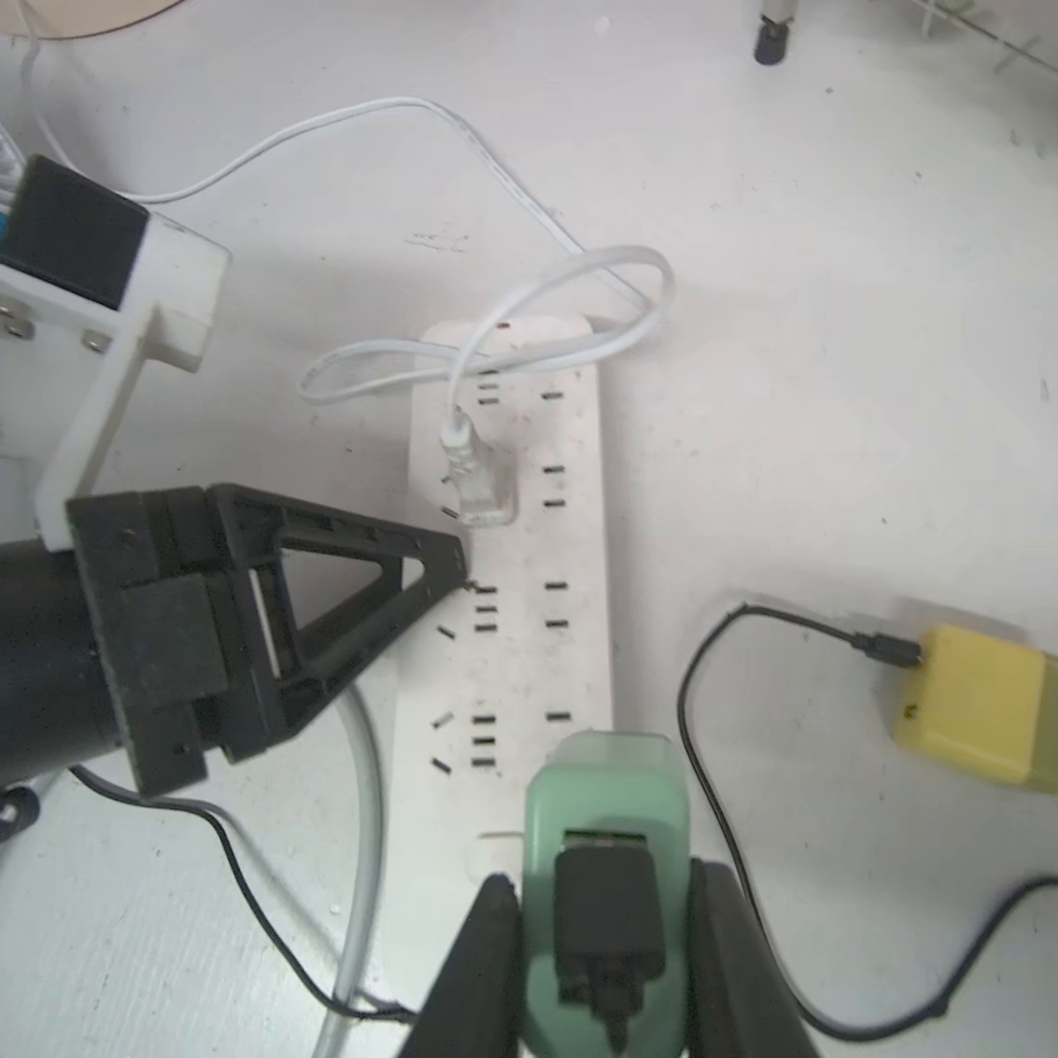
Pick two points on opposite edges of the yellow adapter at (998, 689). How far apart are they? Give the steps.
Real size ≈ 4.2 cm
Opposite edges: (972, 775), (1013, 643)
Apparent size = sqrt((1013 - 972)^2 + (775 - 643)^2) = 138 px
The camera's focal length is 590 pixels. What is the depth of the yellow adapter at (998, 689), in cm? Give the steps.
Distance from the camera = focal length * real size / apparent size = 590 * 4.2 / 138 = 18.0 cm
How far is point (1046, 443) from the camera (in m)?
0.234
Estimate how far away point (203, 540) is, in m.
0.155
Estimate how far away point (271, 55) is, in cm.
34.1
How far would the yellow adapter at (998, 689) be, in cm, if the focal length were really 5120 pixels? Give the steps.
Distance from the camera = focal length * real size / apparent size = 5120 * 4.2 / 138 = 155.8 cm
